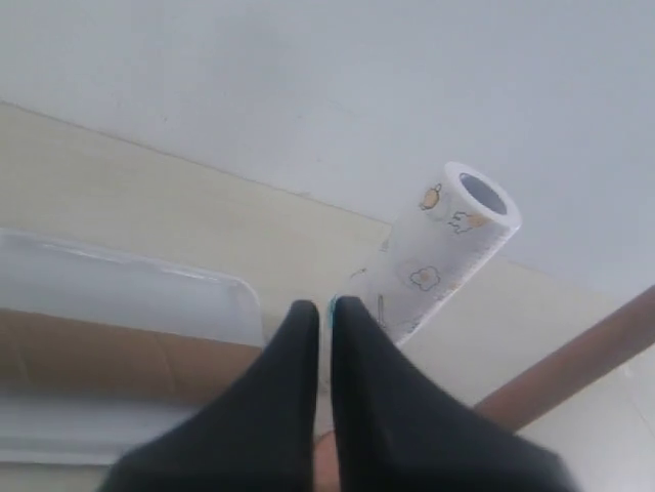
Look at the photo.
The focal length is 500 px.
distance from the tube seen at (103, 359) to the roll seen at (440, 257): 263 mm
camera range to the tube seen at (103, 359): 355 mm
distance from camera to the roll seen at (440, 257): 410 mm
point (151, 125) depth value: 607 mm
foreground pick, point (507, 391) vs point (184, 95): point (507, 391)
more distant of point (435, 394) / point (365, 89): point (365, 89)
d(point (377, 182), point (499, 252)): 329 mm
